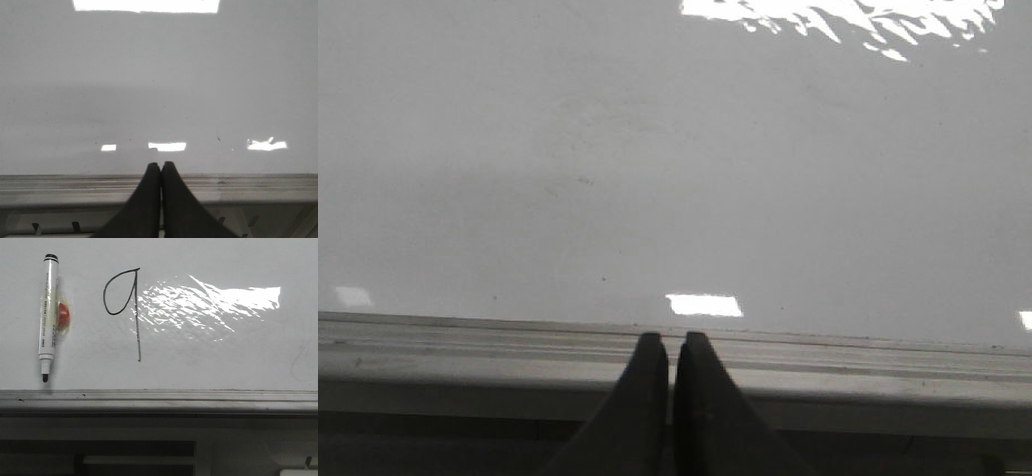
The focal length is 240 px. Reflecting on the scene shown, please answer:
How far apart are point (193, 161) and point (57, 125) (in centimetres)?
9.5

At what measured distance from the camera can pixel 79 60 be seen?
165 millimetres

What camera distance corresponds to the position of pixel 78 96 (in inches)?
6.46

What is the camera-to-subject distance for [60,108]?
162 millimetres

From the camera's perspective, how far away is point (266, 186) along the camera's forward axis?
0.17 m

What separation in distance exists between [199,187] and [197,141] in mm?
32

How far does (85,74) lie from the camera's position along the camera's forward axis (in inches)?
6.51

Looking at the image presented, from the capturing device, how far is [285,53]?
0.622 ft

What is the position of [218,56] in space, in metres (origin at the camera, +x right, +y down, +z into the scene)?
(0.042, -0.042, 0.179)

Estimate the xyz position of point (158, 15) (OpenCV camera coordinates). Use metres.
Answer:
(-0.002, -0.070, 0.174)

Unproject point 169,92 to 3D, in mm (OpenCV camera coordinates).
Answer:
(6, -15, 173)

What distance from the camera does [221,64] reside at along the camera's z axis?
0.587ft

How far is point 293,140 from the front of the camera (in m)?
0.18

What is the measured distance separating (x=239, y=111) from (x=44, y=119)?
136 mm

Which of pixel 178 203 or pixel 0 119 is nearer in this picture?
pixel 178 203

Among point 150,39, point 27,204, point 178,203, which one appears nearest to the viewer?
point 178,203

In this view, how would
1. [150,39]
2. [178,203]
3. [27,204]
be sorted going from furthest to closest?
[150,39] → [27,204] → [178,203]

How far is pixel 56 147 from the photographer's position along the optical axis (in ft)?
0.52

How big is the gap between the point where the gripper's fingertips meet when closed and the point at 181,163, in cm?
5.4

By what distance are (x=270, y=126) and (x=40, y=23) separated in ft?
0.58

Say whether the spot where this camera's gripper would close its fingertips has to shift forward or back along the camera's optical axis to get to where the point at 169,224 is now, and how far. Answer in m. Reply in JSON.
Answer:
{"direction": "back", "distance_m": 0.051}

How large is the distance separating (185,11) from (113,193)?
0.14m

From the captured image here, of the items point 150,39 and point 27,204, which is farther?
point 150,39

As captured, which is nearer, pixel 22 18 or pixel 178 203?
pixel 178 203

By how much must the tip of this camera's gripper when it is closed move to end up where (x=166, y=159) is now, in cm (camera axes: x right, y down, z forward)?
(0.3, 0.0, 5.1)

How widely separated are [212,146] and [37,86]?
12.5 centimetres

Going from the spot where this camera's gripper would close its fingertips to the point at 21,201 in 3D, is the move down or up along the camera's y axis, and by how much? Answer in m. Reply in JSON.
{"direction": "down", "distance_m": 0.021}
